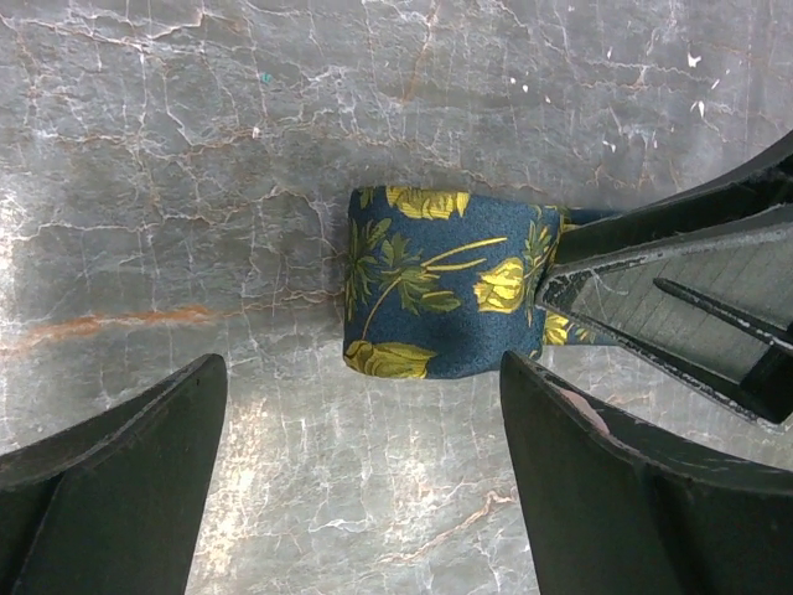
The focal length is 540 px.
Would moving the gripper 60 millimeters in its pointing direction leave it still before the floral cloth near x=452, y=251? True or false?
False.
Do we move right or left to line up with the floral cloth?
right
